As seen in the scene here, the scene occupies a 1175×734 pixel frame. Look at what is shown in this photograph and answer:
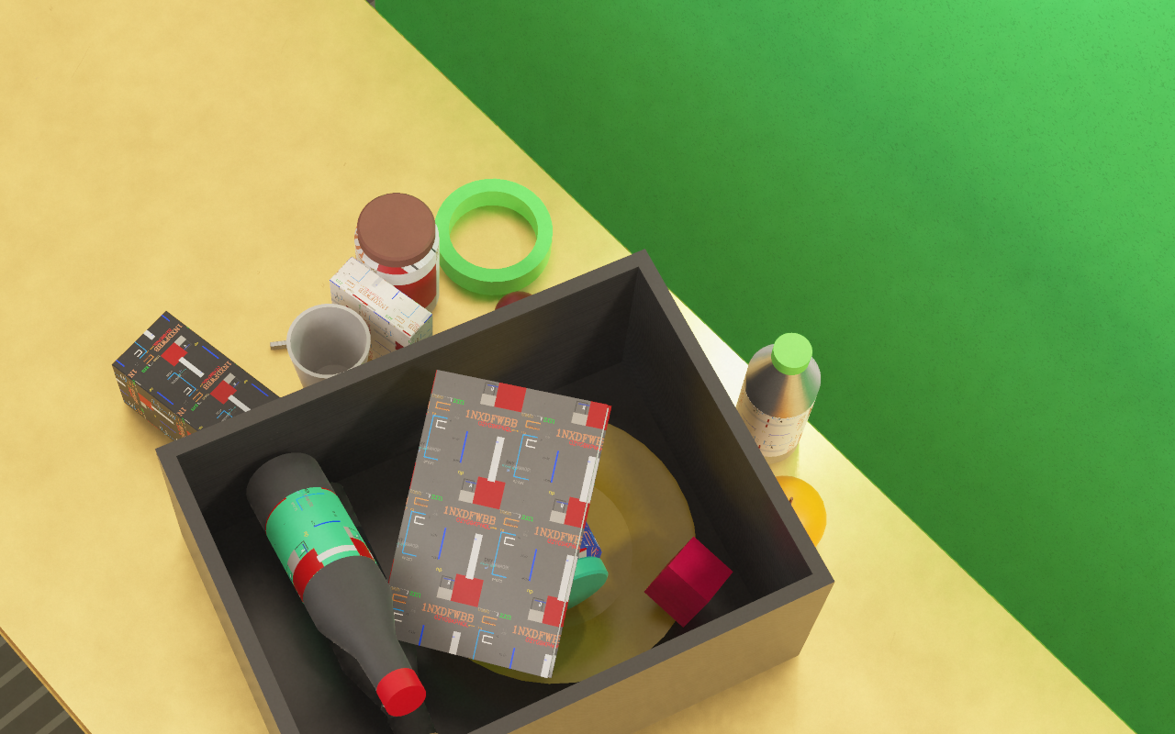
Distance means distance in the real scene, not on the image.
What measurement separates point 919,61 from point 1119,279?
251 millimetres

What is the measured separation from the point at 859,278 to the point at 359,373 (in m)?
0.720

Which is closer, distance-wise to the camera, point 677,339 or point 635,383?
point 677,339

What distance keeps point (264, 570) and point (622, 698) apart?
12.87 inches

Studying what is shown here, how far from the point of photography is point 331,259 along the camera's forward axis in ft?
5.801

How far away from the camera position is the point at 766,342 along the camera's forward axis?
2356 mm

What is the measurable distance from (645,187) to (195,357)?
32.25 inches

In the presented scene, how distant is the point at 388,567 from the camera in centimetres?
164.7

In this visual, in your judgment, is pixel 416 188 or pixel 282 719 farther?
pixel 416 188

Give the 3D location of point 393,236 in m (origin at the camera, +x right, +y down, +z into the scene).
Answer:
(-0.154, -0.104, 1.646)

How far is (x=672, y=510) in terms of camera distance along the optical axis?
165.2 centimetres

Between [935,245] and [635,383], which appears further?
[935,245]

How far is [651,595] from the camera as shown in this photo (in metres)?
1.597

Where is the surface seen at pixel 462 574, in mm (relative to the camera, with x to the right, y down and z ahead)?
(-91, 151, 1501)

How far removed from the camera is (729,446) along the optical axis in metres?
1.554

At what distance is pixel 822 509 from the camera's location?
1.640m

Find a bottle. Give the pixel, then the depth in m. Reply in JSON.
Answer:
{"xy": [334, 572], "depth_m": 1.478}

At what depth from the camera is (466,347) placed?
157.0 centimetres
